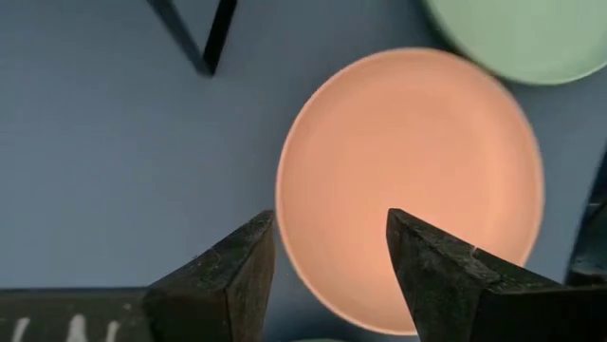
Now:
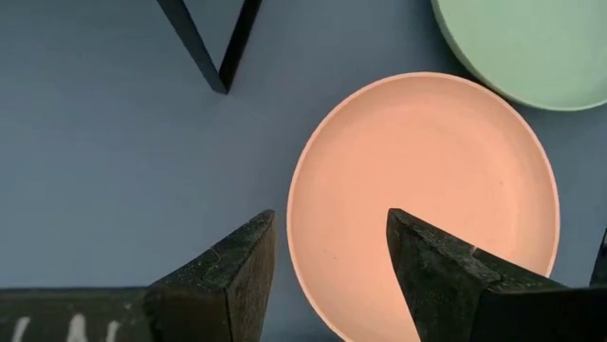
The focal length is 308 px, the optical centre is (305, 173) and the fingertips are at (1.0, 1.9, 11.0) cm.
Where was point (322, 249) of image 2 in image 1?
[317, 238]
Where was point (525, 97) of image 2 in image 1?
[514, 70]
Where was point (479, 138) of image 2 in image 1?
[467, 116]
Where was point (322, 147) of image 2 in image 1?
[307, 132]
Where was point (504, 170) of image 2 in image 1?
[491, 151]
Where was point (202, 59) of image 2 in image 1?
[184, 41]
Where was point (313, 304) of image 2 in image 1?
[312, 291]
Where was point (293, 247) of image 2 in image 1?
[287, 236]
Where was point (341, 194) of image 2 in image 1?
[330, 182]
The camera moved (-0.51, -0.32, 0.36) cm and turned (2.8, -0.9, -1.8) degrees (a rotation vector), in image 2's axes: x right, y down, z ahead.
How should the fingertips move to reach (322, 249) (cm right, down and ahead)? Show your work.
In image 1: (317, 238)
Lens distortion: small
With the camera's turn undone = (317, 238) rotated by (-2.8, 0.9, 1.8) degrees = (320, 254)
Shift in y = 254 - 249 = 5 px, too small to triangulate
Depth by eye ~ 19.9 cm
Right of the camera = (x - centre x) * depth / focal length = (322 - 305) * 19.9 / 308 = 1.1 cm
Down from the camera = (y - centre y) * depth / focal length = (249 - 173) * 19.9 / 308 = 4.9 cm
From the fingertips = (right, down, depth) - fingertips = (1.1, 4.9, 19.9) - (1.0, 1.9, 11.0) = (0.1, 3.0, 8.9) cm
Between the fingers? no
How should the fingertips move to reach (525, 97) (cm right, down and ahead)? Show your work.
In image 1: (514, 70)
Lens distortion: small
With the camera's turn undone = (514, 70) rotated by (-2.8, 0.9, 1.8) degrees = (521, 92)
Shift in y = 92 - 97 = -5 px, too small to triangulate
Depth by eye ~ 23.3 cm
Right of the camera ~ 16.9 cm
Down from the camera ~ -5.8 cm
From the fingertips = (right, down, depth) - fingertips = (16.9, -5.8, 23.3) - (1.0, 1.9, 11.0) = (15.9, -7.7, 12.3) cm
Between the fingers? no
